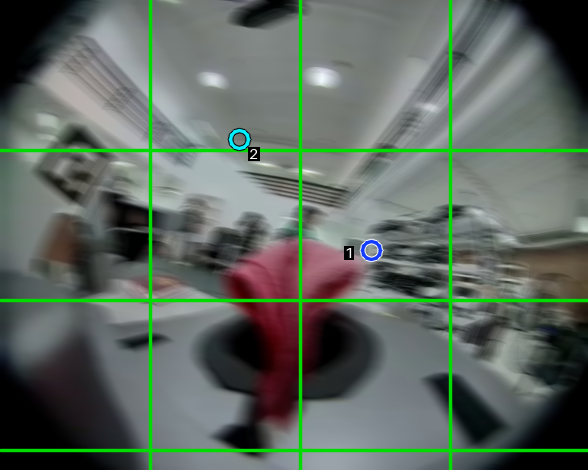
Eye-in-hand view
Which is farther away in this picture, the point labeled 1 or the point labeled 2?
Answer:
point labeled 2
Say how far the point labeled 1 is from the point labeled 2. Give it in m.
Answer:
7.80
